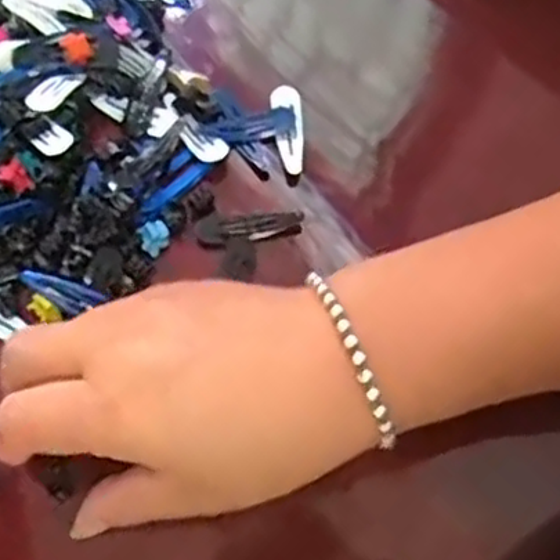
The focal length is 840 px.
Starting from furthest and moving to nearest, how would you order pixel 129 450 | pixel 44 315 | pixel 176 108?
1. pixel 176 108
2. pixel 44 315
3. pixel 129 450

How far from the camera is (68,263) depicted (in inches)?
13.91

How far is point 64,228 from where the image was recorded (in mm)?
356

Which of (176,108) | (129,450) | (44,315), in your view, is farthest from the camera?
(176,108)

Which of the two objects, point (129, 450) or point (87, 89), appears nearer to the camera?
point (129, 450)

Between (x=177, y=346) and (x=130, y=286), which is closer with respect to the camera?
(x=177, y=346)

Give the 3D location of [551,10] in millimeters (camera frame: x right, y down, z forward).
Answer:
(150, -150, 461)

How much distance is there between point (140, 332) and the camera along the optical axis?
10.82 inches

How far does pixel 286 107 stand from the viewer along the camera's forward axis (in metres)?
0.392

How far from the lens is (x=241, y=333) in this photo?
274 mm

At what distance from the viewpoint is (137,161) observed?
14.41 inches

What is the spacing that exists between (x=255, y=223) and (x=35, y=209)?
0.314ft

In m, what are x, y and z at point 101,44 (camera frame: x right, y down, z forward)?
(-0.083, -0.109, 0.381)

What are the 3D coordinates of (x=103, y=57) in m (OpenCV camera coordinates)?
(-0.083, -0.104, 0.382)

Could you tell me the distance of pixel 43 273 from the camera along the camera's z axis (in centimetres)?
34.6

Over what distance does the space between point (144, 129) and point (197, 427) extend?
16.8 cm

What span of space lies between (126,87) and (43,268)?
0.098 meters

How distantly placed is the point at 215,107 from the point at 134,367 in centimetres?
16.3

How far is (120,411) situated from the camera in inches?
10.37

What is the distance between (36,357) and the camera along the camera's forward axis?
288 millimetres

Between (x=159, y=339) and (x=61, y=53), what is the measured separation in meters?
0.172

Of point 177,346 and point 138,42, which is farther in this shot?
point 138,42

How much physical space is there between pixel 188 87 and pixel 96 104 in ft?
0.145
